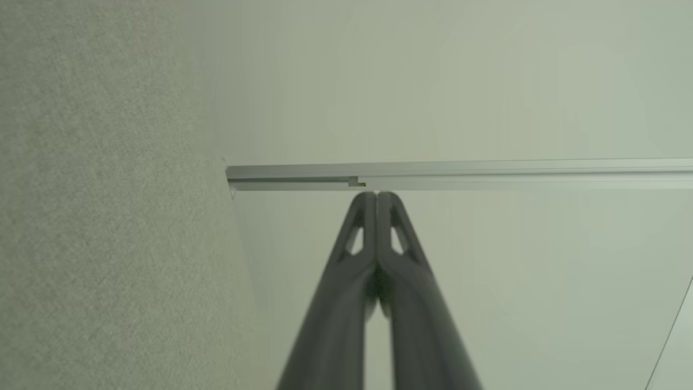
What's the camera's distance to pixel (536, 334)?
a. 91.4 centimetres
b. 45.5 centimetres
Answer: a. 91.4 centimetres
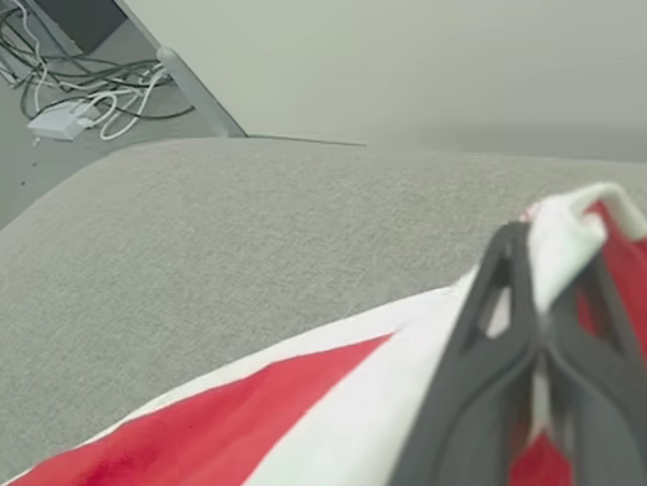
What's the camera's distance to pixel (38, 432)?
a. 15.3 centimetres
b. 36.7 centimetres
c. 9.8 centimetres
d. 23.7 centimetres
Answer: b. 36.7 centimetres
